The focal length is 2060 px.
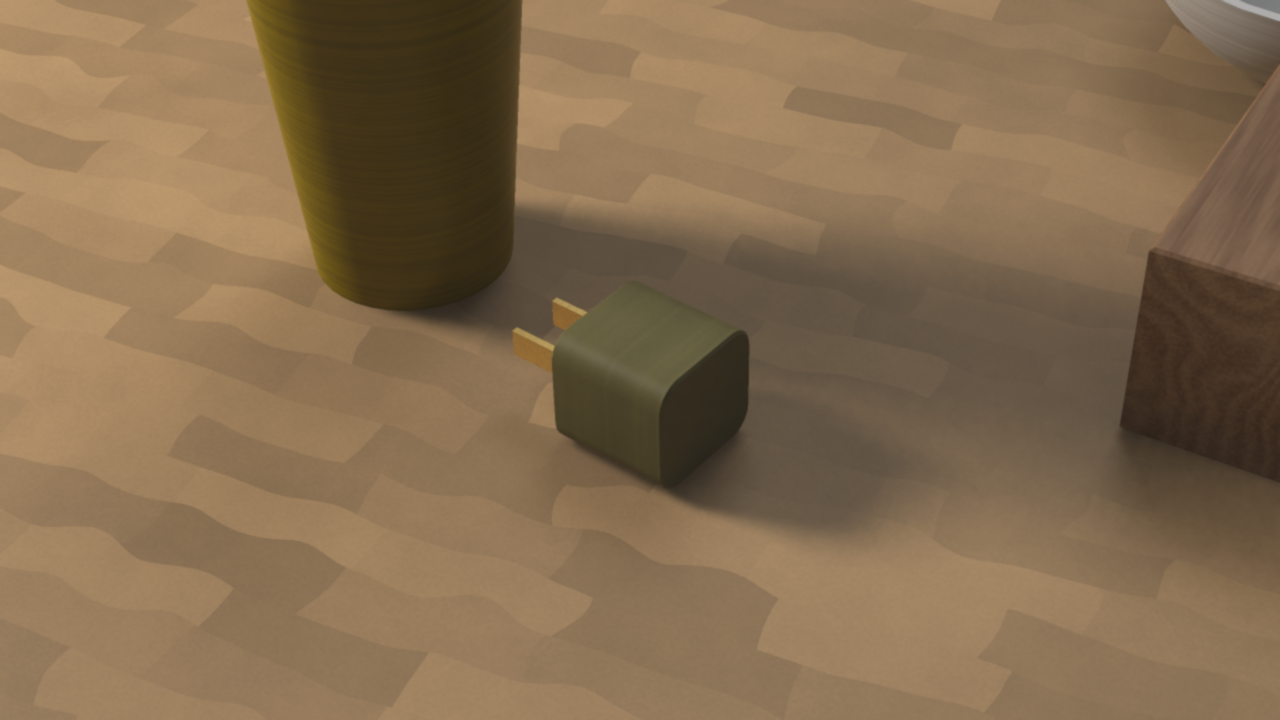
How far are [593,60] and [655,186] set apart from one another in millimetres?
61

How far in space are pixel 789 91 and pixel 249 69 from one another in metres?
0.142

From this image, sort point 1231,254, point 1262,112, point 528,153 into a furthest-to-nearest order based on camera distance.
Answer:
point 528,153, point 1262,112, point 1231,254

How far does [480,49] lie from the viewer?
42.1 cm

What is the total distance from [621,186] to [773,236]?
0.042 m

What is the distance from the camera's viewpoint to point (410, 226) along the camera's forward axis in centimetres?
44.3

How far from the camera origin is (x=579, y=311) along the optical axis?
43.1 cm

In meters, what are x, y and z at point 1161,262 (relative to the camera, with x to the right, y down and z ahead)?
(0.100, -0.019, 0.395)

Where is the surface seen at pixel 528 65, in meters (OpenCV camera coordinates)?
(-0.029, -0.078, 0.541)

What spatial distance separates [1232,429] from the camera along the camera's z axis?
409 mm

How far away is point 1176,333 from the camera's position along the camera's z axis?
40.3 centimetres

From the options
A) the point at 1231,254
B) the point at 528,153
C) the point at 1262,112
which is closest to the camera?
the point at 1231,254

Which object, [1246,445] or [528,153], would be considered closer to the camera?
[1246,445]

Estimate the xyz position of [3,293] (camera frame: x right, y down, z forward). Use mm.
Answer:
(-145, -15, 468)

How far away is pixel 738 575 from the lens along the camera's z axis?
39.4 centimetres

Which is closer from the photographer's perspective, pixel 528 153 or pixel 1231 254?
pixel 1231 254

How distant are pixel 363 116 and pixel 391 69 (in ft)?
0.045

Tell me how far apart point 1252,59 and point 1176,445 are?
5.05 inches

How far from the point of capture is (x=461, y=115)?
1.406 feet

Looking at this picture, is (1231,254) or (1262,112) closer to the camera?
(1231,254)

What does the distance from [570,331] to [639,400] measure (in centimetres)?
2.2

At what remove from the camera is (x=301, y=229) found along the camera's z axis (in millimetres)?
485

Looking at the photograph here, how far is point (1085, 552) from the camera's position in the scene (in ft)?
1.301
